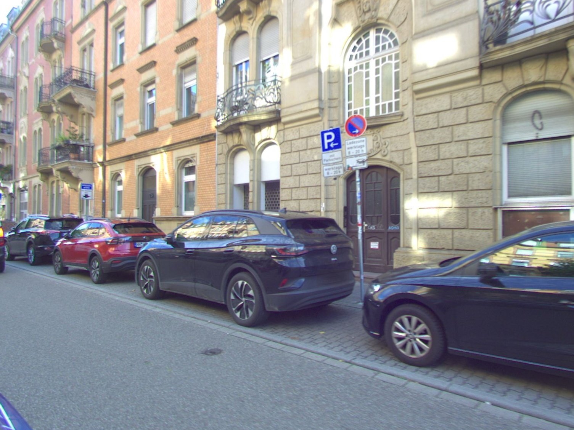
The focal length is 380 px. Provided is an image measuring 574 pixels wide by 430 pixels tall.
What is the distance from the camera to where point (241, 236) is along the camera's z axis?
576cm

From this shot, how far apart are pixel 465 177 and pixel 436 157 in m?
0.71

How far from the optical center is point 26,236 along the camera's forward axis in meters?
13.1

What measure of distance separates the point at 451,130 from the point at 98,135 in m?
16.9

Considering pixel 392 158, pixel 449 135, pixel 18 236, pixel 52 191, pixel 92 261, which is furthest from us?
pixel 52 191

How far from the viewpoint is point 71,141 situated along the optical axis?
69.2 ft

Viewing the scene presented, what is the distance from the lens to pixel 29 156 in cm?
2698

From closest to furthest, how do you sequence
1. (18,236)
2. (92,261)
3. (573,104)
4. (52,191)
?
(573,104) < (92,261) < (18,236) < (52,191)

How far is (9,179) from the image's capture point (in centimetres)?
3065

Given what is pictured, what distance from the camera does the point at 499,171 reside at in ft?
22.0

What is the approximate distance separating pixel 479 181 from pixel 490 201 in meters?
0.43

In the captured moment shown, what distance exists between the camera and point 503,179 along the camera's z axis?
6.77 m

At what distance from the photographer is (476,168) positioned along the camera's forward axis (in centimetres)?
692

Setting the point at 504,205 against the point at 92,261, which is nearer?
the point at 504,205

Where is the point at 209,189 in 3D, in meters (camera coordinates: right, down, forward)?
(-2.54, -0.81, 12.63)

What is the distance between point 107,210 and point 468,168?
53.0 ft

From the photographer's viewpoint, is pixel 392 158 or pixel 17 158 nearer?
pixel 392 158

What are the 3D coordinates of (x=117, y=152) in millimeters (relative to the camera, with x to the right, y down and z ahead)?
(-7662, -2774, 17494)

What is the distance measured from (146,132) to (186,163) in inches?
108

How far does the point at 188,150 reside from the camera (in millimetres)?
13549

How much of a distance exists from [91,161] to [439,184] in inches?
714

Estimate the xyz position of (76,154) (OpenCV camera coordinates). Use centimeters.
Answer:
(-1021, -289, 1883)

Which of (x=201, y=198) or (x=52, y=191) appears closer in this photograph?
(x=201, y=198)
